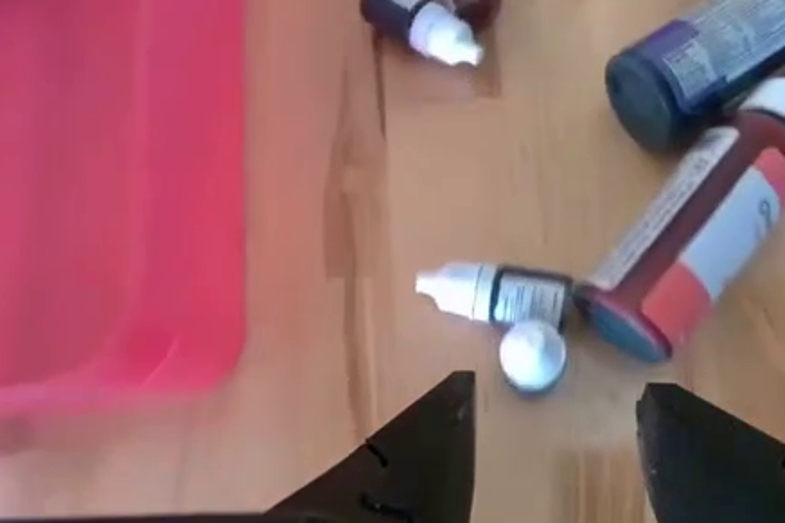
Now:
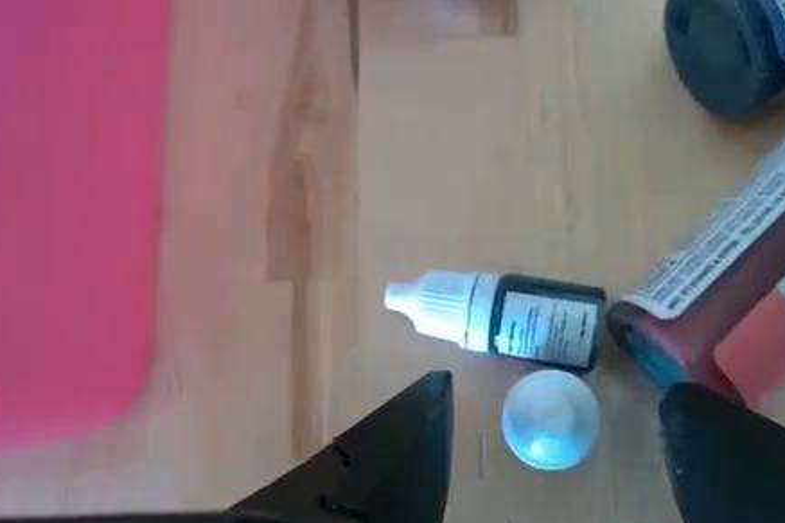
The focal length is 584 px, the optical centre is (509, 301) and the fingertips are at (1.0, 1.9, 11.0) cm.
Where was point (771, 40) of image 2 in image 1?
[673, 98]
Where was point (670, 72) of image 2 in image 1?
[613, 119]
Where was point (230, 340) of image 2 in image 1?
[300, 323]
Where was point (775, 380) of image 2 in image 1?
[689, 324]
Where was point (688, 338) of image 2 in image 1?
[625, 301]
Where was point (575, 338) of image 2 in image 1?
[550, 307]
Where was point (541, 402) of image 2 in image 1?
[524, 336]
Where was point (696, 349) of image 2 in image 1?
[631, 307]
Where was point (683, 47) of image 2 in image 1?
[619, 102]
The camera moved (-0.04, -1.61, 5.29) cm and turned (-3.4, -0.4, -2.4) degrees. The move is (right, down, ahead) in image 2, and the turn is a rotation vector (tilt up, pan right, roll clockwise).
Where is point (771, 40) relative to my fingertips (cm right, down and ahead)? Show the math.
In image 1: (673, 98)
Lens distortion: small
Without the rotation = (673, 98) rotated by (3.4, 0.4, 2.4) degrees = (690, 65)
Parallax in x = 690 − 771 = -81 px
Pixels from centre = 690 − 509 = 181 px
Depth = (focal length × move right − pixels from centre × move ahead) / parallax = (584 × (-0.04) − 181 × 5.29) / (-81) = (-23.36 − 957.49) / (-81) = -980.85 / (-81) = 12.1 cm
Right of the camera = (x − centre x) × depth / focal length = (771 − 509) × 12.1 / 584 = 5.4 cm
Down from the camera = (y − centre y) × depth / focal length = (40 − 301) × 12.1 / 584 = -5.4 cm
Offset = (right, down, depth) − fingertips = (5.4, -5.4, 12.1) − (1.0, 1.9, 11.0) = (4.4, -7.3, 1.1) cm
Would the fingertips close on that exact spot? no
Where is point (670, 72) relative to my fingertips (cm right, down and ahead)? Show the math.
In image 1: (613, 119)
Lens distortion: small
Without the rotation = (613, 119) rotated by (3.4, 0.4, 2.4) degrees = (628, 85)
Parallax in x = 628 − 670 = -42 px
Pixels from centre = 628 − 509 = 119 px
Depth = (focal length × move right − pixels from centre × move ahead) / parallax = (584 × (-0.04) − 119 × 5.29) / (-42) = (-23.36 − 629.51) / (-42) = -652.87 / (-42) = 15.5 cm
Right of the camera = (x − centre x) × depth / focal length = (670 − 509) × 15.5 / 584 = 4.3 cm
Down from the camera = (y − centre y) × depth / focal length = (72 − 301) × 15.5 / 584 = -6.1 cm
Offset = (right, down, depth) − fingertips = (4.3, -6.1, 15.5) − (1.0, 1.9, 11.0) = (3.3, -8.0, 4.5) cm
Would the fingertips close on that exact spot? no
